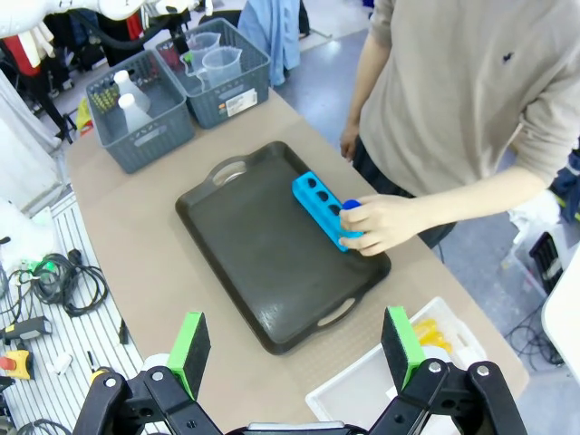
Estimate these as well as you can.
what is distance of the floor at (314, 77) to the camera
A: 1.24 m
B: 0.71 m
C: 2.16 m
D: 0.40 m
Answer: C
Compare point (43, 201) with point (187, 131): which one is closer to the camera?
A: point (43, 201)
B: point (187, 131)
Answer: B
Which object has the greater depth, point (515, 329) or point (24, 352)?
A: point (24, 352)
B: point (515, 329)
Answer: B
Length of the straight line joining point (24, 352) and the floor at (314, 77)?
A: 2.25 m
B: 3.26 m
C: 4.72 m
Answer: A
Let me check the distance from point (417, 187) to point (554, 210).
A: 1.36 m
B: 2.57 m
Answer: A
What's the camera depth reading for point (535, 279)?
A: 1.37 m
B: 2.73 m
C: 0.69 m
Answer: A
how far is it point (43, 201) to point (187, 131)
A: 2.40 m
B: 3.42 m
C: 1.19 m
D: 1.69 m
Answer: D
